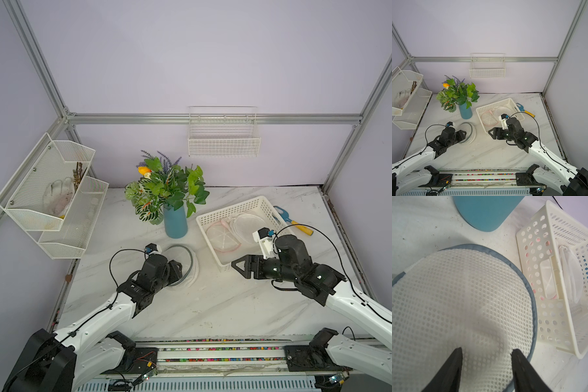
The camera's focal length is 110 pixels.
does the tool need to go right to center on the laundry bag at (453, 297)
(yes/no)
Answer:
no
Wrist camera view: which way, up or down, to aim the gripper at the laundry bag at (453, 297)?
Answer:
up
